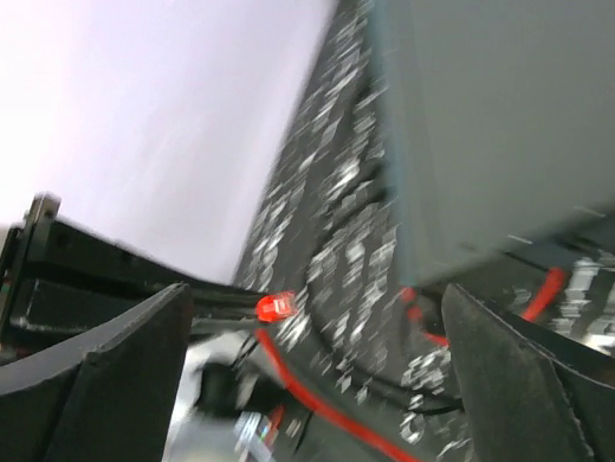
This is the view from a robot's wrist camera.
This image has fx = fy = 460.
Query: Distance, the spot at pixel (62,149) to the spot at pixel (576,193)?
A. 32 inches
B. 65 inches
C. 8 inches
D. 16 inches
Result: A
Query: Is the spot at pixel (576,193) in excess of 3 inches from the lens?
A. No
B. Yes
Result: B
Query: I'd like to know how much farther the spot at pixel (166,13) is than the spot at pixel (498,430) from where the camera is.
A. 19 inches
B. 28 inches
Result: B
